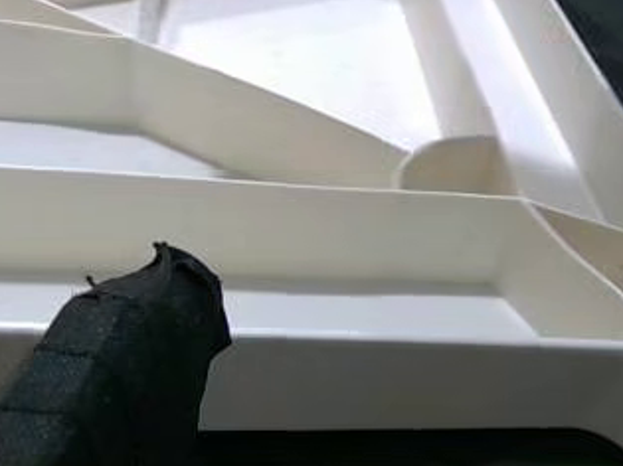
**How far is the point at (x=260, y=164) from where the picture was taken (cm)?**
approximately 24.6 cm

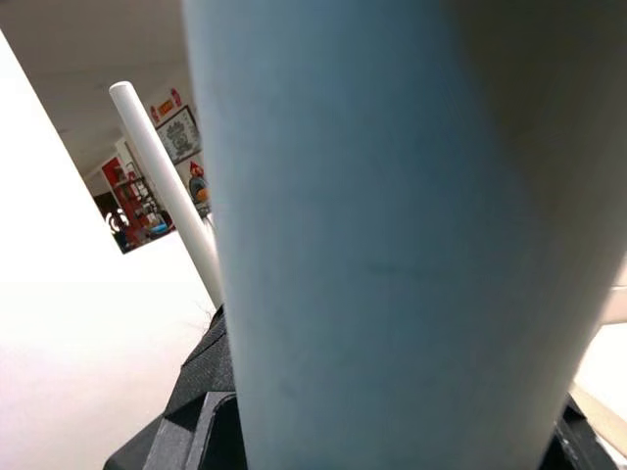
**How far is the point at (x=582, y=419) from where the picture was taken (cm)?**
approximately 6.8 cm

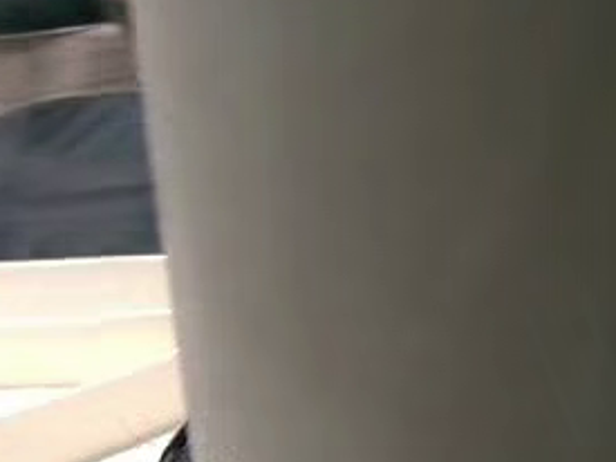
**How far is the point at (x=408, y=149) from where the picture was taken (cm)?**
approximately 4.4 cm

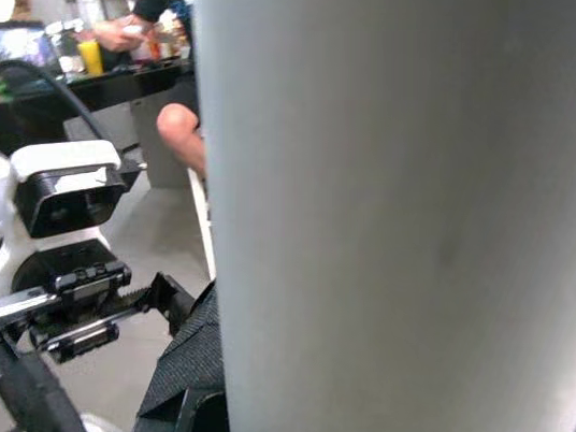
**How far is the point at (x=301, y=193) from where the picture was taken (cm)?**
approximately 4.5 cm

